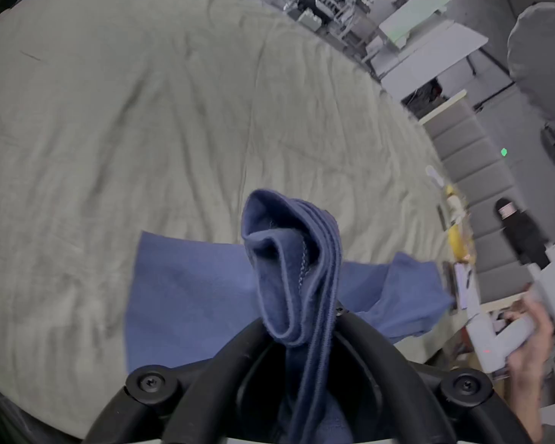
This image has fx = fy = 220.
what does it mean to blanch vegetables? Boil briefly, then cool in ice water
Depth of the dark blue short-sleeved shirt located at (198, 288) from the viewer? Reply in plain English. I'd say 17.6 centimeters.
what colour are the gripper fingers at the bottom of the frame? The gripper fingers are black.
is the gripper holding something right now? Yes, it is
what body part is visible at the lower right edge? A person's hand
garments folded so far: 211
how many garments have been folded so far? 211 garments
